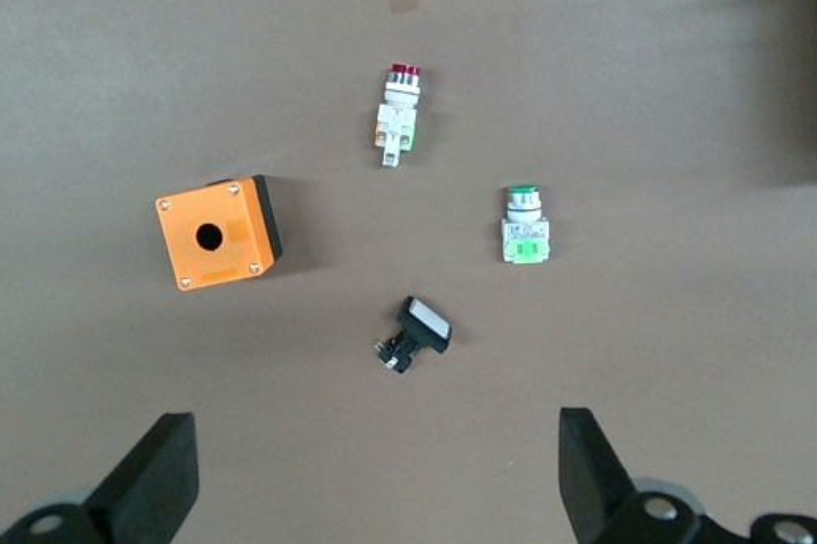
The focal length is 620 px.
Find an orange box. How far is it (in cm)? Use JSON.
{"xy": [219, 232], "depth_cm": 50.0}
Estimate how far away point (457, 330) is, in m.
0.556
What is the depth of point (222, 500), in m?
0.587
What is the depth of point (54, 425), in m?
0.582
